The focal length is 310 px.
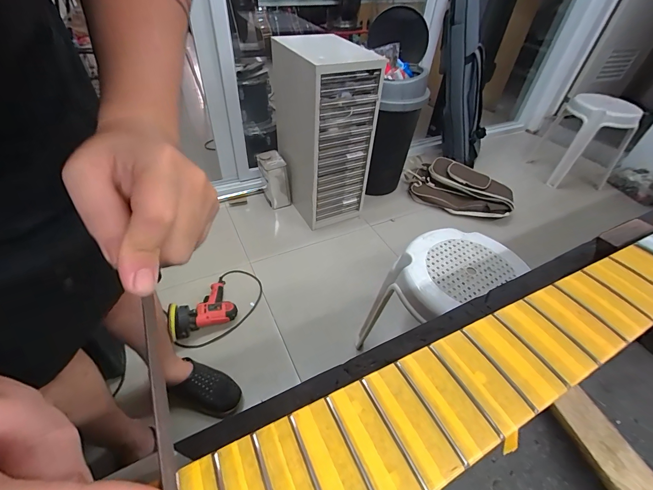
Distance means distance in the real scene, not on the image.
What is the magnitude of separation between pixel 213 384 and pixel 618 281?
0.940 meters

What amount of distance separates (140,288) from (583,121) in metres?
2.248

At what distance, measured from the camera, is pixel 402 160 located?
167.1 cm

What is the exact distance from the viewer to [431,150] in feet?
7.223

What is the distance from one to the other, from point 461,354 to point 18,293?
507 mm

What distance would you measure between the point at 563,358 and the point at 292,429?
143 mm

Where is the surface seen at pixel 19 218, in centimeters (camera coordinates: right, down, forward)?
(-38.0, -3.3, 38.1)

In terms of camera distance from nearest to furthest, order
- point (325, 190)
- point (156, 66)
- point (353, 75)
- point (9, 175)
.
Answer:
point (156, 66) → point (9, 175) → point (353, 75) → point (325, 190)

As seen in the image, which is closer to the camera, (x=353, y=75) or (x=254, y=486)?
(x=254, y=486)

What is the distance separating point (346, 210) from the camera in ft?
4.954

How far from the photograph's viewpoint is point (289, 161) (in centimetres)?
143.4

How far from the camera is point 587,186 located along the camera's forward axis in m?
1.822

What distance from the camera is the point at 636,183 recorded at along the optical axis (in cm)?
165.4

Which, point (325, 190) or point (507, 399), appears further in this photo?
point (325, 190)

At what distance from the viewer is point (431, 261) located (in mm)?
756

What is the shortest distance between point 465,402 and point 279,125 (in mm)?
1441

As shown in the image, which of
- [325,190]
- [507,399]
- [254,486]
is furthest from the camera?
[325,190]

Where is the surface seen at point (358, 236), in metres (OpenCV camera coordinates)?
(0.158, -0.042, 1.523)

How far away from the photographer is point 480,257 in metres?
0.768

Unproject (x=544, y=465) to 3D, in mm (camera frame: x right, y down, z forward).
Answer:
(130, 131, 183)

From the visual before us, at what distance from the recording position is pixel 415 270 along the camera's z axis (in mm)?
718

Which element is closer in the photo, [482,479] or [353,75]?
[482,479]

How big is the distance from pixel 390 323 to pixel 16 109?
0.933 metres
